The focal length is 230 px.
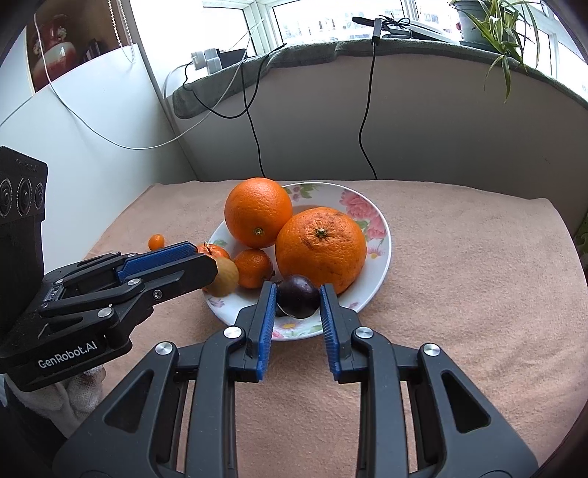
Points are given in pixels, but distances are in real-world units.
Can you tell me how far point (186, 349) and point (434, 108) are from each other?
43.1 centimetres

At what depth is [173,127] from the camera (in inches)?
20.16

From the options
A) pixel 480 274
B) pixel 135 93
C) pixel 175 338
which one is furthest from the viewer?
pixel 135 93

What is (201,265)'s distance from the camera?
120 millimetres

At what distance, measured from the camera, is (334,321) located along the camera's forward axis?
86 millimetres

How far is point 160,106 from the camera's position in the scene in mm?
460

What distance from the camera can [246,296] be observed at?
0.626 feet

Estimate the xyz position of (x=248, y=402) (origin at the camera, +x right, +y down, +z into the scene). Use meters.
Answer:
(-0.035, 0.128, 0.132)

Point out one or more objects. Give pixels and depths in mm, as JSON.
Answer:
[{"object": "white floral plate", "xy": [384, 253], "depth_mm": 169}, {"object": "dark purple fruit", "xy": [297, 296], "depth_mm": 113}, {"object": "kumquat", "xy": [156, 241], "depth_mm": 290}, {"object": "round brown fruit", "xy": [225, 279], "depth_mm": 169}]

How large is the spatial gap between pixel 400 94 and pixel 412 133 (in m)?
0.074

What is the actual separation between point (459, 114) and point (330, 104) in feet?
0.762

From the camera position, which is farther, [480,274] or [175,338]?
[175,338]

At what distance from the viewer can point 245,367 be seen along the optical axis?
6.5 cm

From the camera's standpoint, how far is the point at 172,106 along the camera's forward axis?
46.5cm

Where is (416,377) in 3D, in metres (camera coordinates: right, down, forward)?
(0.044, 0.053, 0.061)

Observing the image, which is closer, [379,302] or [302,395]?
[302,395]

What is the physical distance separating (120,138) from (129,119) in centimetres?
5.5

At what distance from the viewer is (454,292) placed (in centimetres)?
15.7
